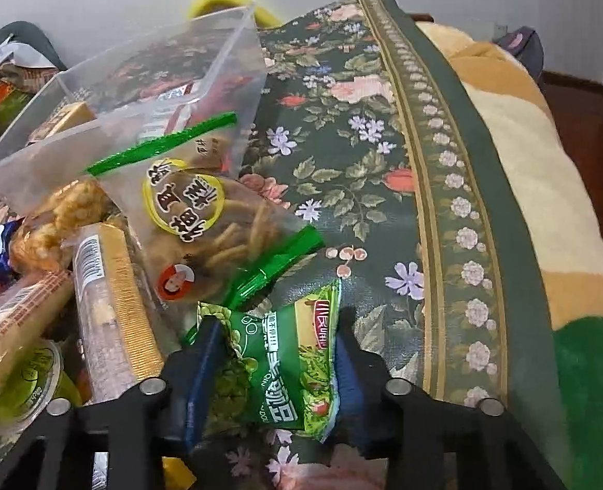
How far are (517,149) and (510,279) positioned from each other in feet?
0.354

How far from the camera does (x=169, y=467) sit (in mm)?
89

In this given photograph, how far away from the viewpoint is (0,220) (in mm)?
252

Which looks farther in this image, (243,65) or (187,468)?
(243,65)

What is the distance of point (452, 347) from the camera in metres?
0.115

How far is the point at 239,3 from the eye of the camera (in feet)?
3.444

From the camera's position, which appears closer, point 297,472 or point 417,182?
point 297,472

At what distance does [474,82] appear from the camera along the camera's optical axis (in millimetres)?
219

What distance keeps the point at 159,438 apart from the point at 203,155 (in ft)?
0.386

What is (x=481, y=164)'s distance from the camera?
0.536 ft

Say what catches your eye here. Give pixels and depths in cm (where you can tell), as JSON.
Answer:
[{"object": "cracker sleeve", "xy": [116, 310], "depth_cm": 10.5}, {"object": "green cup", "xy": [33, 382], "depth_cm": 9.7}, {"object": "striped blanket", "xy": [557, 227]}, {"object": "small green snack packet", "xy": [282, 367], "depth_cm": 10.3}]

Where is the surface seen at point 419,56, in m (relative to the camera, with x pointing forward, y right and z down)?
(0.259, 0.119, -0.183)

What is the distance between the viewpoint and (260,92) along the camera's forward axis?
0.833 ft

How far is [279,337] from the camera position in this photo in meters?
0.107

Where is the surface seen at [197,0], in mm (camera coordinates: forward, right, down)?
(1017, -410, -1047)

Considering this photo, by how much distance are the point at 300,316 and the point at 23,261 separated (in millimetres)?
182

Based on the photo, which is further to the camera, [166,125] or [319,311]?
[166,125]

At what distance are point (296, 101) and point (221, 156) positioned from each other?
0.123 metres
